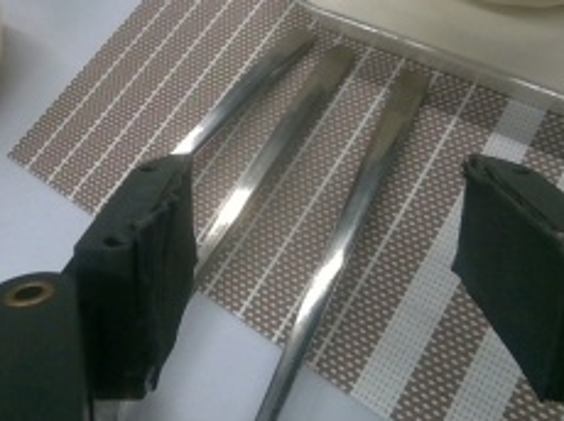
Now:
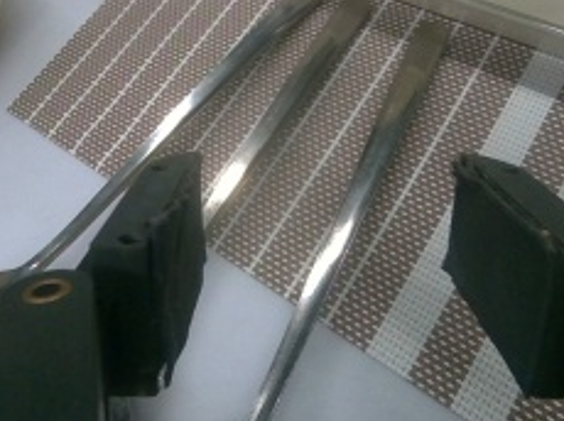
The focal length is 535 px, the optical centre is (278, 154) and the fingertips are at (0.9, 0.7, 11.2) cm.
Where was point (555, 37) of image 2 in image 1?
[526, 89]
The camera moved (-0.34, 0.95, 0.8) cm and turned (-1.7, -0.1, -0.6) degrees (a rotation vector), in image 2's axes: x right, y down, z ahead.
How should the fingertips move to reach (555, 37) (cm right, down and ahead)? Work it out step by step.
Same point in image 1: (526, 89)
Lens distortion: small
Without the rotation = (526, 89) rotated by (1.7, 0.1, 0.6) degrees = (529, 75)
Disparity in y = 75 - 37 = 38 px
Pixels from centre = 75 - 154 = -79 px
Depth = (focal length * move down - pixels from centre * move ahead) / disparity = (535 * 0.95 - (-79) * 0.8) / 38 = (508.25 - (-63.2)) / 38 = 571.45 / 38 = 15.0 cm
Right of the camera = (x - centre x) * depth / focal length = (555 - 278) * 15.0 / 535 = 7.8 cm
Down from the camera = (y - centre y) * depth / focal length = (37 - 154) * 15.0 / 535 = -3.3 cm
Offset = (right, down, depth) - fingertips = (7.8, -3.3, 15.0) - (0.9, 0.7, 11.2) = (6.9, -4.0, 3.8) cm
If I closed now, would that point be between the fingertips? no
